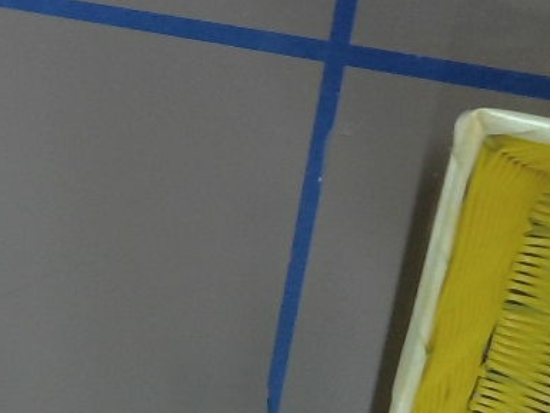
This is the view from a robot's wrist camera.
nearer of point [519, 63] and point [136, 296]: point [519, 63]
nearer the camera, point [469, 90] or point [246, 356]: point [469, 90]
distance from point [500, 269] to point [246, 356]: 16 cm
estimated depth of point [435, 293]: 27 cm
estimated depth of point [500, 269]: 31 cm
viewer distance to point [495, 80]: 30 cm
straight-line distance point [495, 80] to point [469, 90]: 1 cm
